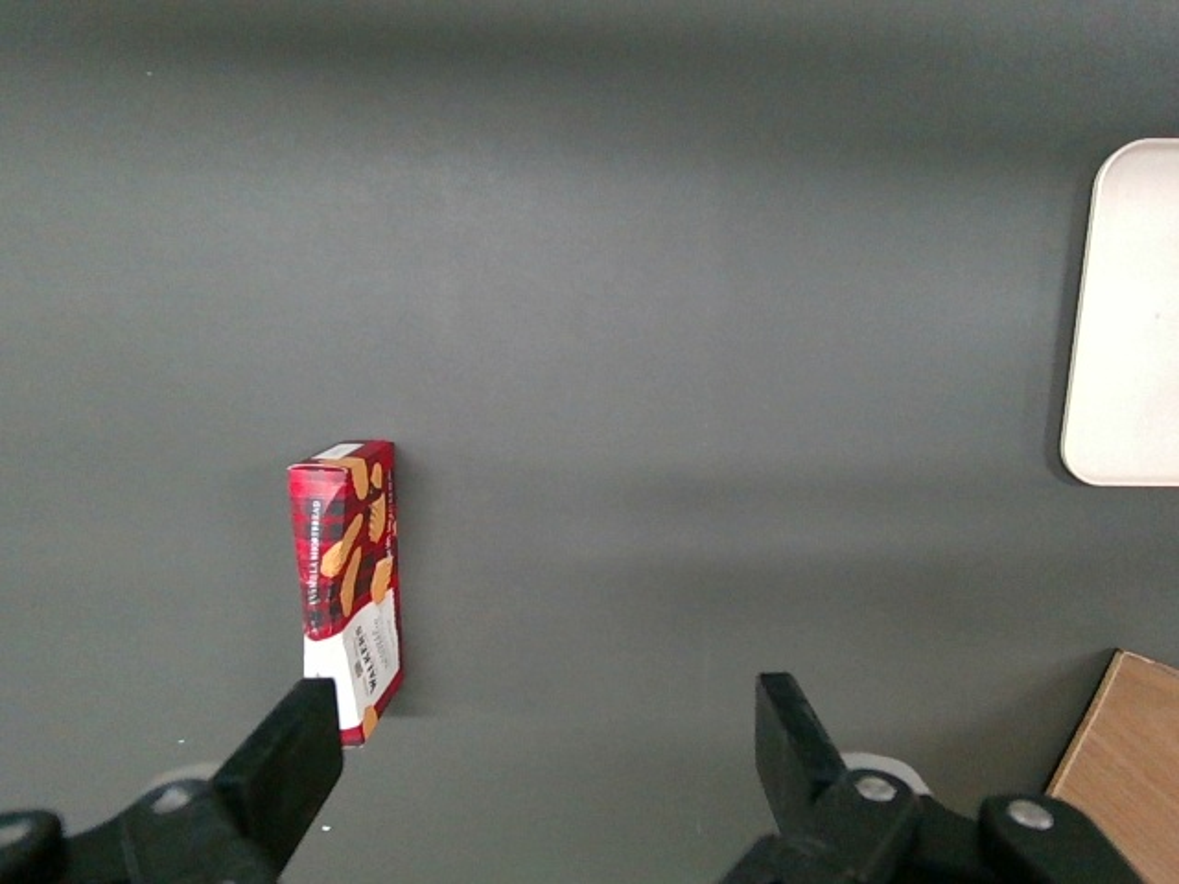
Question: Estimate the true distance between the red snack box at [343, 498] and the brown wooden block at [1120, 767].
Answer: 61.6 cm

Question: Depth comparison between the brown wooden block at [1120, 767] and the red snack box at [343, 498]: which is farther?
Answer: the brown wooden block

